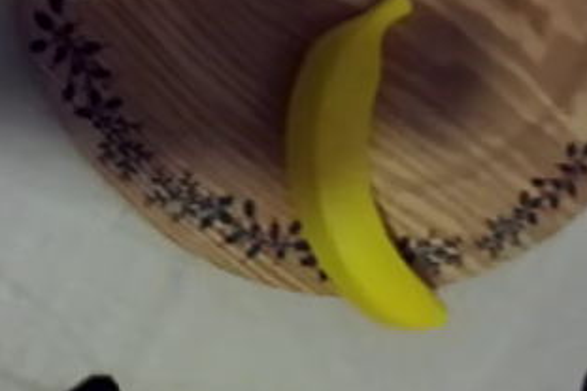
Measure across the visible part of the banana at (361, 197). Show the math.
True span: about 12.0 cm
Edge pixels: (341, 24), (376, 318)
Span in the image = sqrt((376 - 341)^2 + (318 - 24)^2) = 296 px
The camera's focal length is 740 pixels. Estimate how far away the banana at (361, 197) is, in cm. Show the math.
Distance from the camera = focal length * true span / span in the image = 740 * 12.0 / 296 = 30.0 cm
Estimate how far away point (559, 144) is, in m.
0.334
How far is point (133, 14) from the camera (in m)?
0.260
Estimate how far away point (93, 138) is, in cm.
26.9
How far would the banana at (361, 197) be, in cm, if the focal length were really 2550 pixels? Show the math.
Distance from the camera = focal length * true span / span in the image = 2550 * 12.0 / 296 = 103.4 cm
